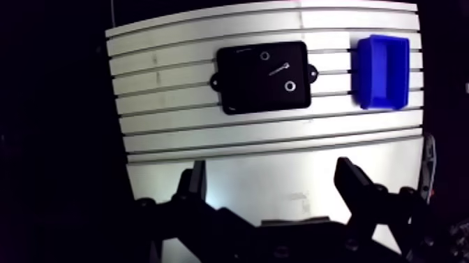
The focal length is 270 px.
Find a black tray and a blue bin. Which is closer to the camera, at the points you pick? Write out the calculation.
Black tray: at (244, 94), depth: about 59.4 cm
Blue bin: at (363, 73), depth: about 53.3 cm
Depths: 53.3 < 59.4
Closer to the camera: blue bin
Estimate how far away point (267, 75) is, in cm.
57.9
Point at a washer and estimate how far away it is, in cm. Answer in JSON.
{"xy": [289, 87], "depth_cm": 58.2}
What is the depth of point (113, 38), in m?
0.596
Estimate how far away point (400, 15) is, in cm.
51.1
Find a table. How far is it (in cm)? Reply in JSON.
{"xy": [175, 126], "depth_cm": 63.9}
